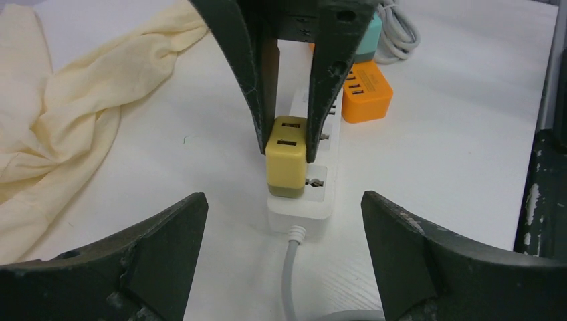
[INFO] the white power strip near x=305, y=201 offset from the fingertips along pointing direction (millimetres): 31
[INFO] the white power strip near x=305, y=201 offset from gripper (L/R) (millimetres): right 14
